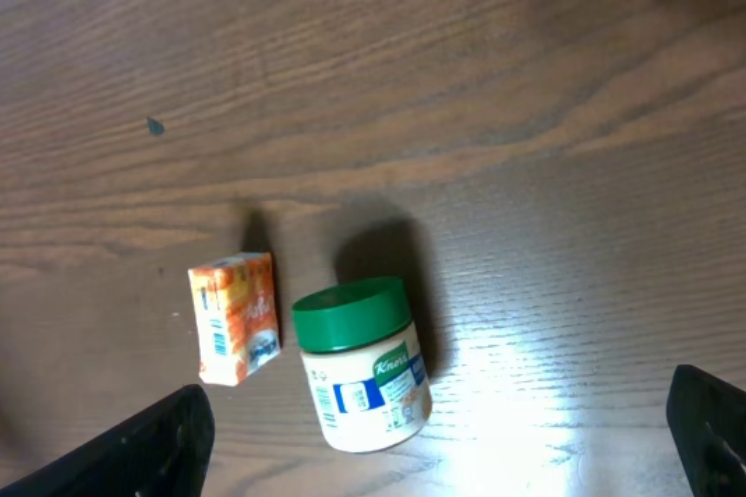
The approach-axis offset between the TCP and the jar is 0.120 meters.
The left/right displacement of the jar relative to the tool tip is 0.037 meters to the left.
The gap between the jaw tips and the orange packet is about 0.216 meters.
